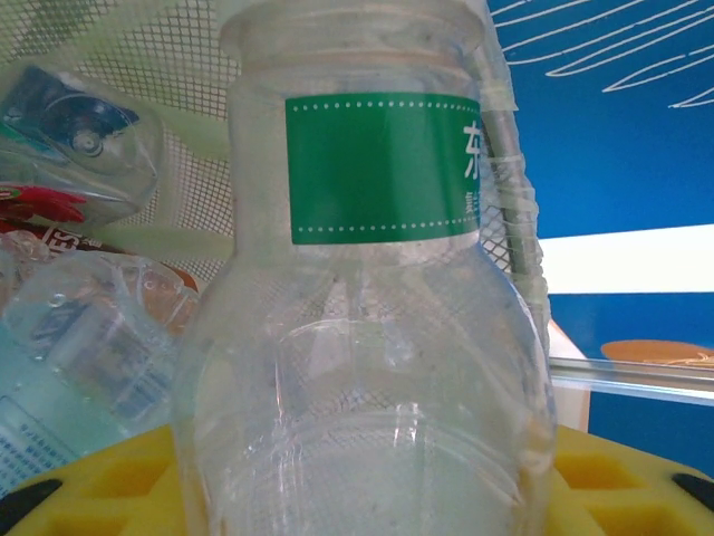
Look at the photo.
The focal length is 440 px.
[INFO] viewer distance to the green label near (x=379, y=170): 7 centimetres
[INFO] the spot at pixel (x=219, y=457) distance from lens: 6 centimetres
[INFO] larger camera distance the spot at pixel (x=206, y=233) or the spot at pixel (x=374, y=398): The spot at pixel (x=206, y=233)
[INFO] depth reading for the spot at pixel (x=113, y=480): 6 centimetres
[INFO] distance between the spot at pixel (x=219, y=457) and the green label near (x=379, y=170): 5 centimetres
